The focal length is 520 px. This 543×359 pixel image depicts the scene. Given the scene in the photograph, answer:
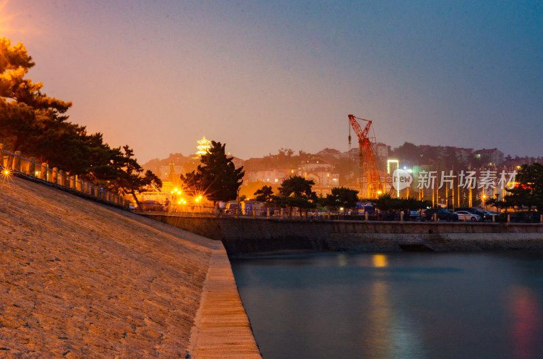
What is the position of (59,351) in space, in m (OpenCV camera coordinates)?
(-3.16, 2.56, 7.68)

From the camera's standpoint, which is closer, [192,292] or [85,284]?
[85,284]

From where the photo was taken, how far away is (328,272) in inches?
1786

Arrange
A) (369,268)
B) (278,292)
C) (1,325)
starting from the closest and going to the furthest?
(1,325) < (278,292) < (369,268)

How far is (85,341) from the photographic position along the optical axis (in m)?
8.52

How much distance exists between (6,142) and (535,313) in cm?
5448

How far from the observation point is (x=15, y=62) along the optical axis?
44.4 metres

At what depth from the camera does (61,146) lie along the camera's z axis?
1872 inches

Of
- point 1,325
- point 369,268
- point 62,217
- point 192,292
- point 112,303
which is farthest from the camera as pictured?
point 369,268

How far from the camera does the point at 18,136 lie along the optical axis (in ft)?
138

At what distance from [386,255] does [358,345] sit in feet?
140

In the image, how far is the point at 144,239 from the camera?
2533 centimetres

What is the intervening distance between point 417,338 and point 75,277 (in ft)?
54.1

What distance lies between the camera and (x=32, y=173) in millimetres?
32834

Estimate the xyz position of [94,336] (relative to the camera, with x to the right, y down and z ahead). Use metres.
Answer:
(-3.05, 2.72, 8.89)

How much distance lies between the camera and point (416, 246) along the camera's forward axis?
6958cm

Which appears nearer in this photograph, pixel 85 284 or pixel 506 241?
pixel 85 284

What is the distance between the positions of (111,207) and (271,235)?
19.7 metres

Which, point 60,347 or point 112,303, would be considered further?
point 112,303

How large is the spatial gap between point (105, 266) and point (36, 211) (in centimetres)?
574

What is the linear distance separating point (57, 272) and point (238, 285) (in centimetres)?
2540

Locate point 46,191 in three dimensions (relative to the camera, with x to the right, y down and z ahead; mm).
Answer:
(-12331, 635, 28227)

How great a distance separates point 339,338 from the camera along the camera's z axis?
2290cm
